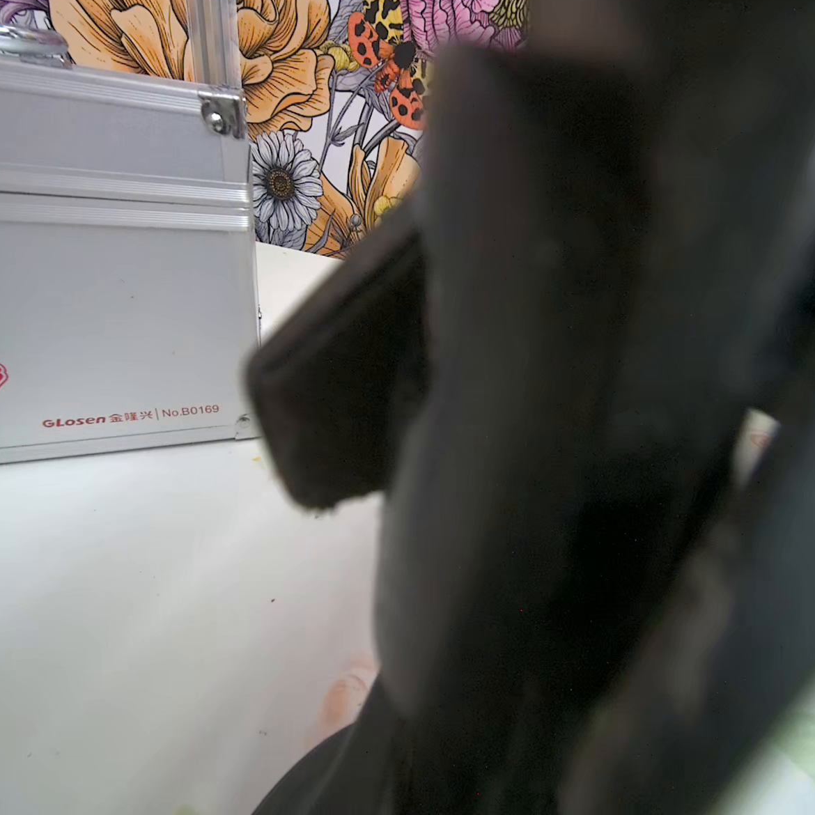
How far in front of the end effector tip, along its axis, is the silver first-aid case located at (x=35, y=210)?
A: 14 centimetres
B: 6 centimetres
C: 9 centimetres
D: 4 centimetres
A
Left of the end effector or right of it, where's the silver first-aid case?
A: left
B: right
A
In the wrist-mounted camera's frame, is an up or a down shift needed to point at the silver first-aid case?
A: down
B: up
B
